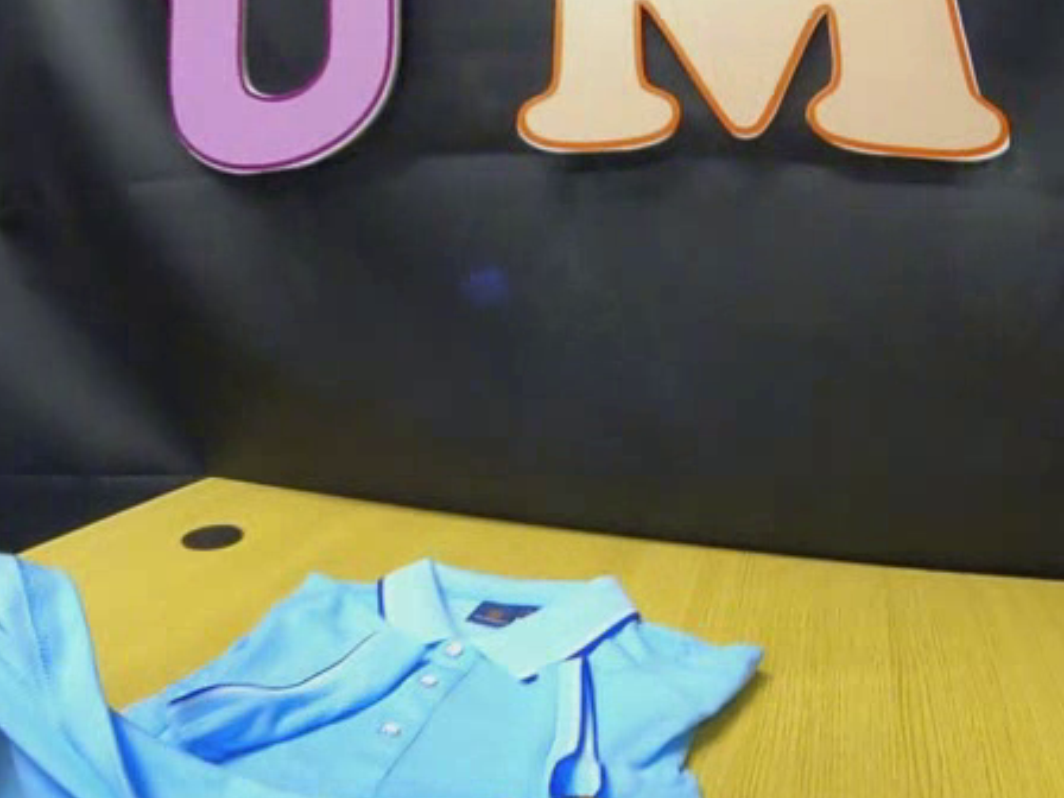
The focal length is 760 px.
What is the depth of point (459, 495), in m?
0.654
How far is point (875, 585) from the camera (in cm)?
51.3
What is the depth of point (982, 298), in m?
0.472
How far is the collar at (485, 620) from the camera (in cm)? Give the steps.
Real size ~ 14.4 cm
Edges: (383, 611), (608, 632)
Size in the image = sqrt((608 - 383)**2 + (632 - 611)**2) = 226 px
Distance = focal length * real size / size in the image = 760 * 14.4 / 226 = 48.4 cm
